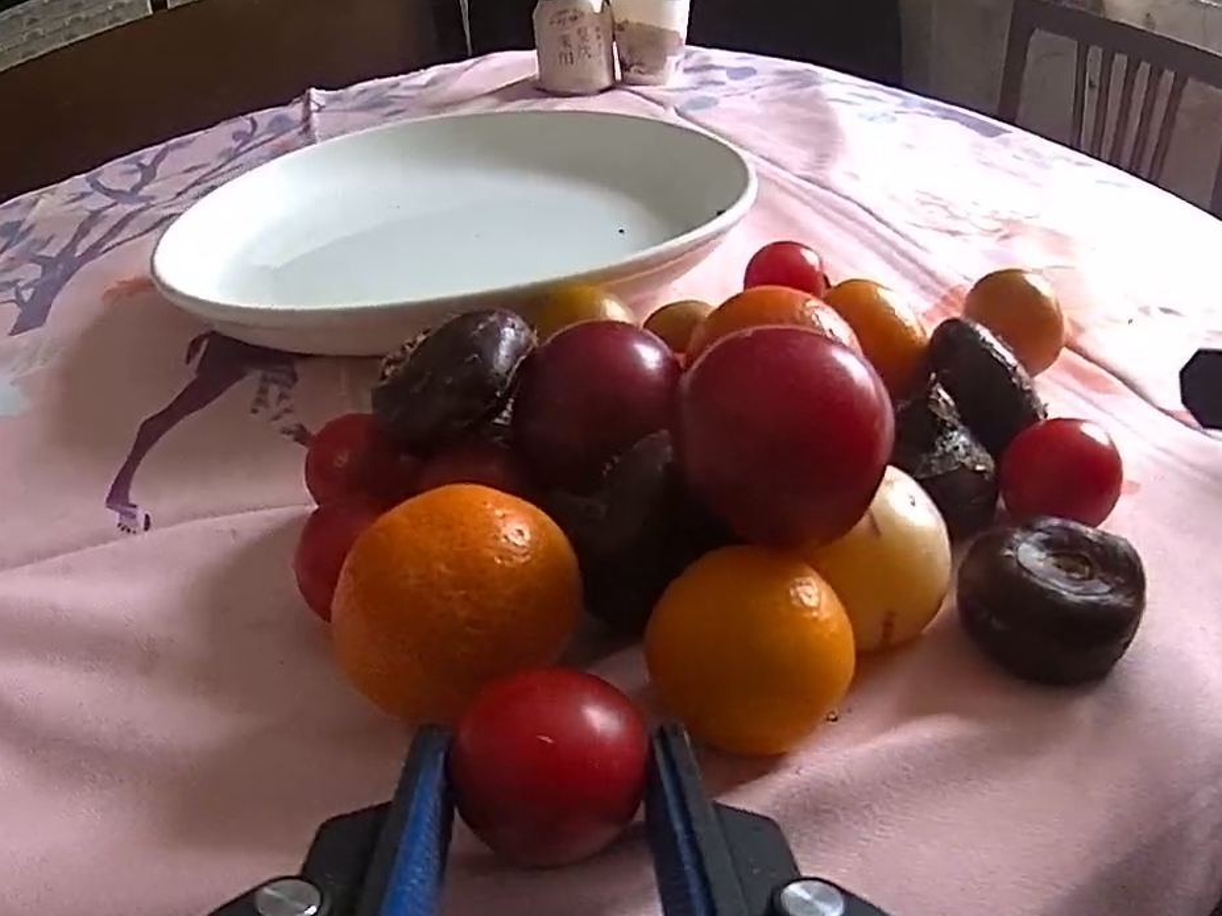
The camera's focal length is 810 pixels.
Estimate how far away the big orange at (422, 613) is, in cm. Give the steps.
Real size ≈ 4.6 cm
Edge pixels: (337, 661), (563, 535)
Size in the image = √((563 - 337)² + (661 - 535)²) = 259 px
Distance from the camera = focal length × real size / size in the image = 810 × 4.6 / 259 = 14.4 cm
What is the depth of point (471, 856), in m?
0.128
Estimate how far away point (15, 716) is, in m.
0.166
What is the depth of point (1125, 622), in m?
0.128
